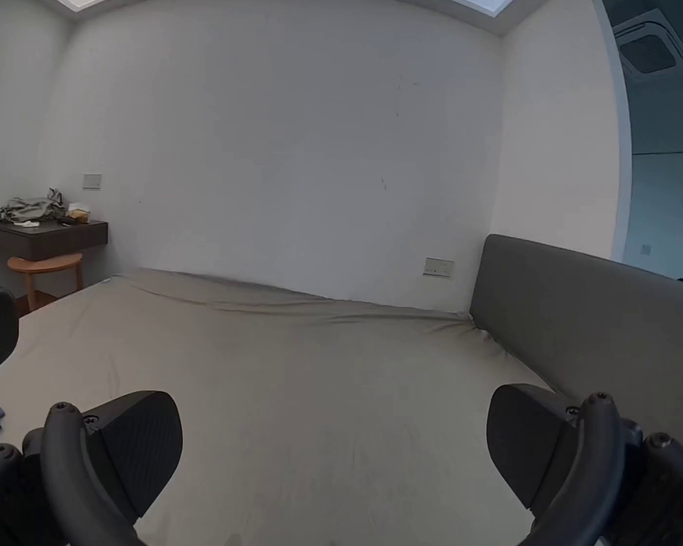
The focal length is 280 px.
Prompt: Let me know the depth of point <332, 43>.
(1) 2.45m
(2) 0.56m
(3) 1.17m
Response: (3)

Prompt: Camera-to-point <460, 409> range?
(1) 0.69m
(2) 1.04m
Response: (1)

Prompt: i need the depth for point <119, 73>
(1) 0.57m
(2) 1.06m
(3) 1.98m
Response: (2)

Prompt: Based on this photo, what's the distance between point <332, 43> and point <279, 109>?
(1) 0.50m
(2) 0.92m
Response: (1)

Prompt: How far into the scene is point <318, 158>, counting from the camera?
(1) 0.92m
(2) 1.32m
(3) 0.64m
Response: (2)

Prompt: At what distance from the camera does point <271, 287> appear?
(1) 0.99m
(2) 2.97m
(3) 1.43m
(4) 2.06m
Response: (3)

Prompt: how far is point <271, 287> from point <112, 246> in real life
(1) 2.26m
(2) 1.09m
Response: (2)

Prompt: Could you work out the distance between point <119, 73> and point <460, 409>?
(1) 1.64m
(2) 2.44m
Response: (2)

